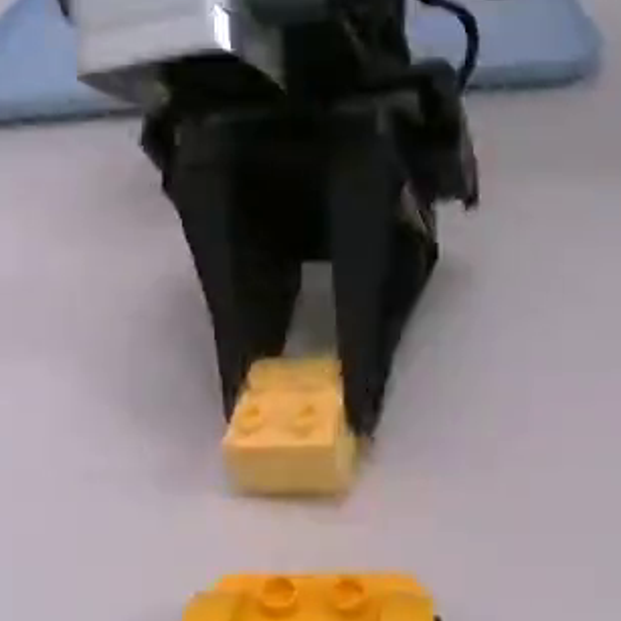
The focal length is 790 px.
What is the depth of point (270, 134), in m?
0.236
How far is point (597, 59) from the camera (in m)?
0.438
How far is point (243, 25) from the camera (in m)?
0.185
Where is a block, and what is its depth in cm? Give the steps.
Pixel: (288, 441)
Endpoints: (290, 359), (290, 494)
Size in the image = 494 − 359 = 135 px
Real size ≈ 4.1 cm
Distance = focal length × real size ÷ size in the image = 790 × 4.1 ÷ 135 = 24.0 cm
